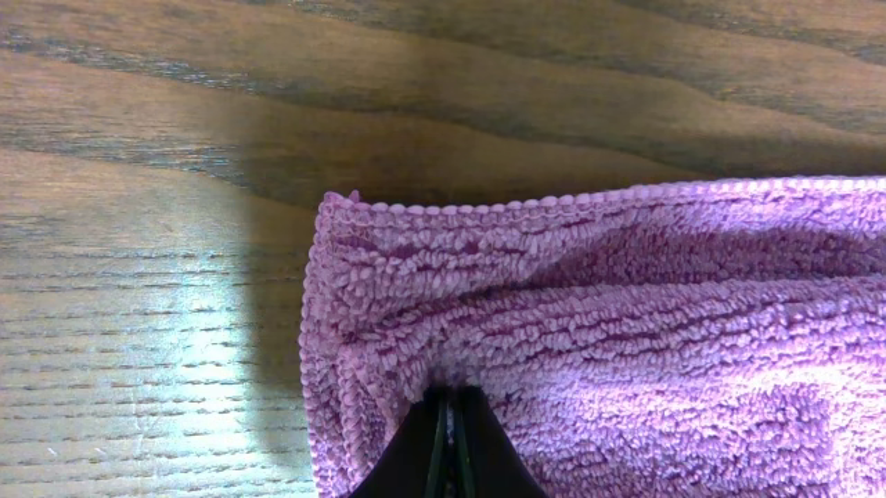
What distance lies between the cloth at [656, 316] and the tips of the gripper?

Around 49 mm.

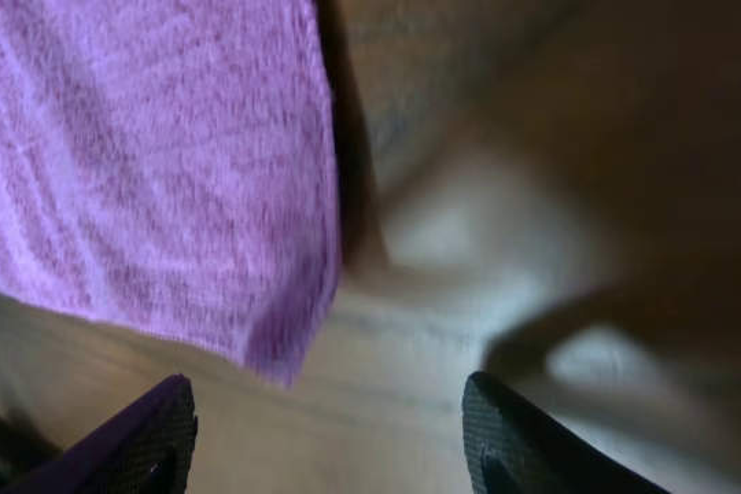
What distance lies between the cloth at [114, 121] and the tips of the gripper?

Around 100 mm.

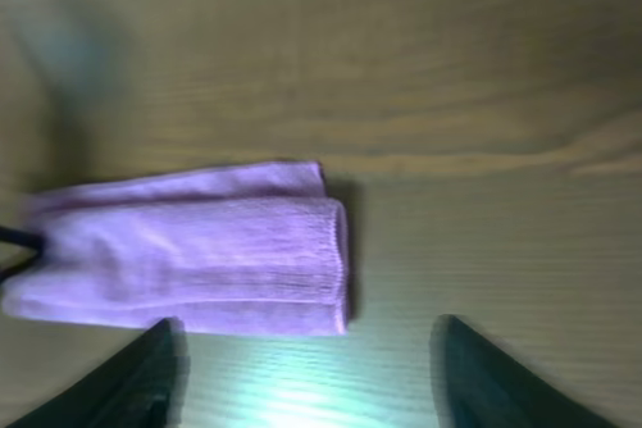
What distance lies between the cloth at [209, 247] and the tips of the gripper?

Around 241 mm.

